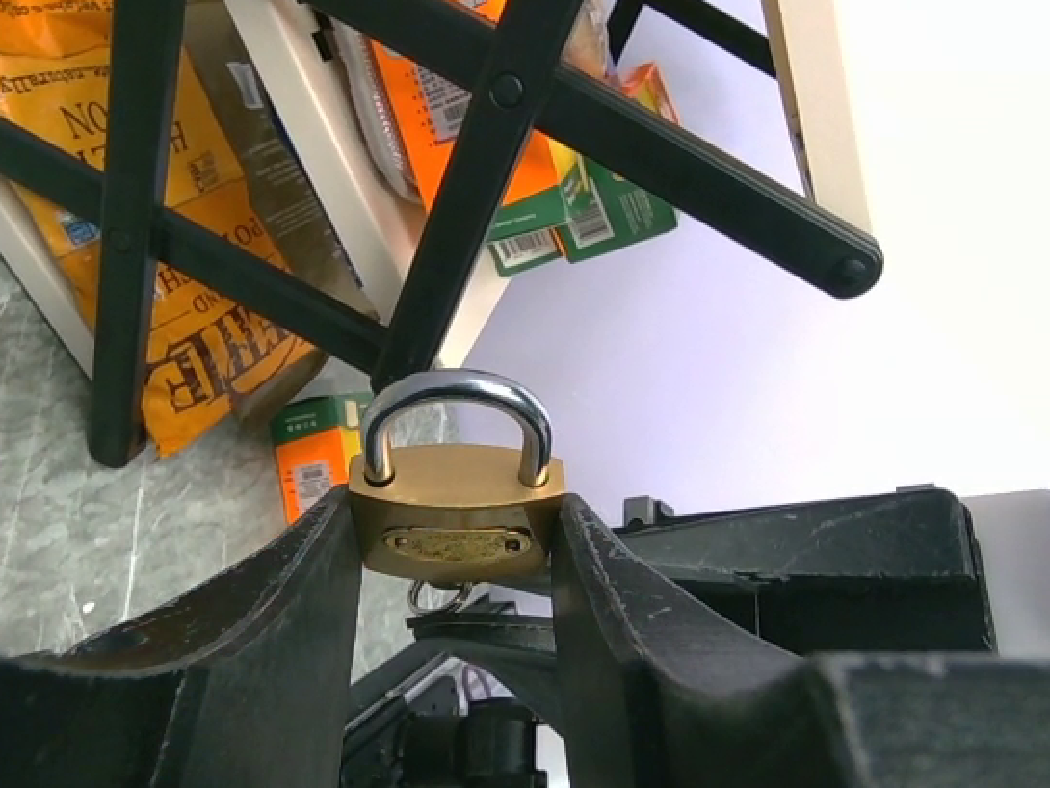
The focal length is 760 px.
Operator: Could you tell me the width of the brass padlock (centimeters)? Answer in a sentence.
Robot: The real width of the brass padlock is roughly 4 centimetres.
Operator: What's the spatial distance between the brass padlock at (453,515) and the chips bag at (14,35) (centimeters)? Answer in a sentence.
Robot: A string stretched from the brass padlock at (453,515) to the chips bag at (14,35) would measure 42 centimetres.
